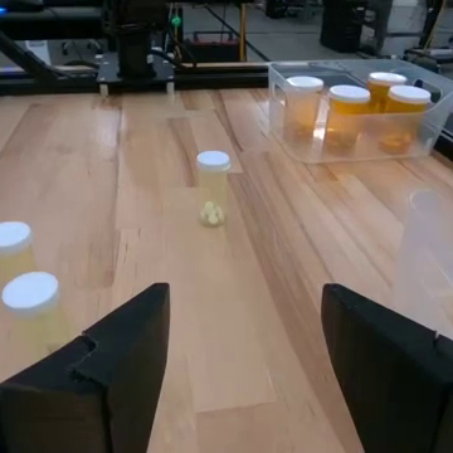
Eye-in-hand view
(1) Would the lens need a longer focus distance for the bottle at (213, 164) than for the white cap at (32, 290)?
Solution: Yes
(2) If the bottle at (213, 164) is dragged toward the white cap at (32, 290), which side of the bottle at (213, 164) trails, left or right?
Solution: Right
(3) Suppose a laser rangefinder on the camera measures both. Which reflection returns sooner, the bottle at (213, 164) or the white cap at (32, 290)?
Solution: The white cap
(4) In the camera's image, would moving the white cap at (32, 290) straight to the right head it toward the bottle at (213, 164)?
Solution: Yes
